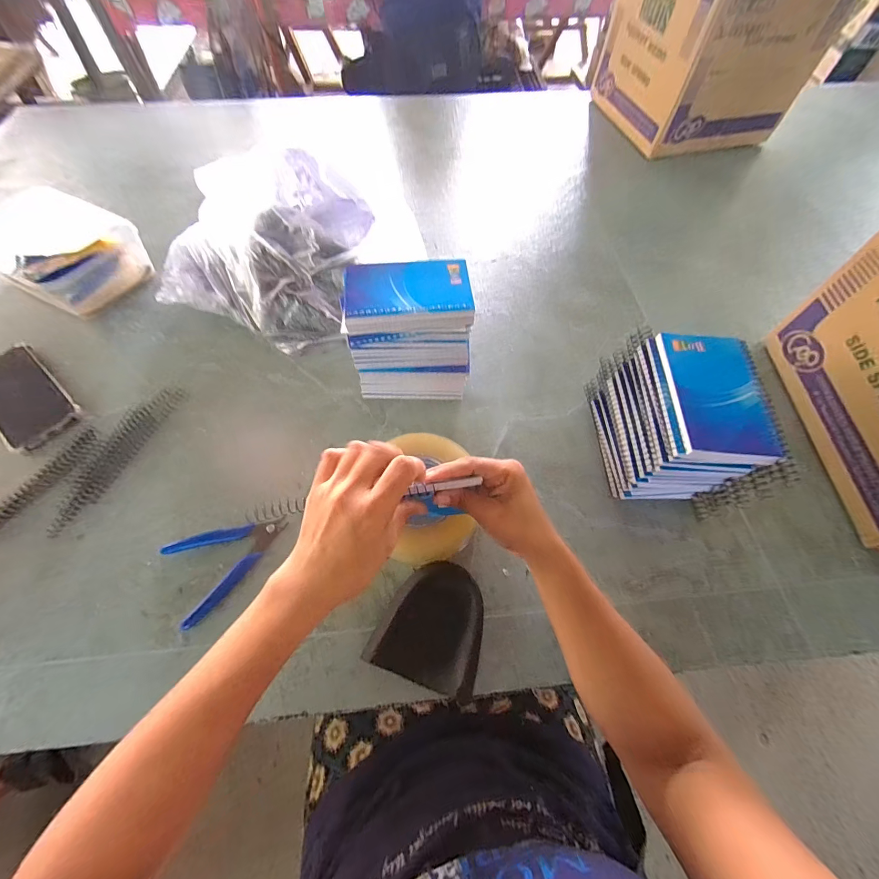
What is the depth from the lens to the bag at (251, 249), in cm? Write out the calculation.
Opposite edges: (301, 148), (241, 325)
Physical span parallel to the image plane ≈ 26.3 cm
Span in the image = √((301 − 241)² + (325 − 148)²) = 187 px
Focal length ≈ 380 px
Distance from the camera = focal length × physical span / span in the image = 380 × 26.3 / 187 = 53.4 cm
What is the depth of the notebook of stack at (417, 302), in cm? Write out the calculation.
Opposite edges: (342, 300), (472, 294)
Physical span parallel to the image plane ≈ 13.9 cm
Span in the image = √((472 − 342)² + (300 − 294)²) = 130 px
Distance from the camera = focal length × physical span / span in the image = 380 × 13.9 / 130 = 40.6 cm
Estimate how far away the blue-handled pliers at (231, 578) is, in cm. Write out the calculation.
Opposite edges: (160, 555), (286, 520)
Physical span parallel to the image plane ≈ 13.6 cm
Span in the image = √((286 − 160)² + (555 − 520)²) = 131 px
Distance from the camera = focal length × physical span / span in the image = 380 × 13.6 / 131 = 39.5 cm
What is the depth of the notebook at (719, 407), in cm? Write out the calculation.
Opposite edges: (719, 337), (719, 463)
Physical span parallel to the image plane ≈ 11.1 cm
Span in the image = 463 − 337 = 126 px
Distance from the camera = focal length × physical span / span in the image = 380 × 11.1 / 126 = 33.5 cm
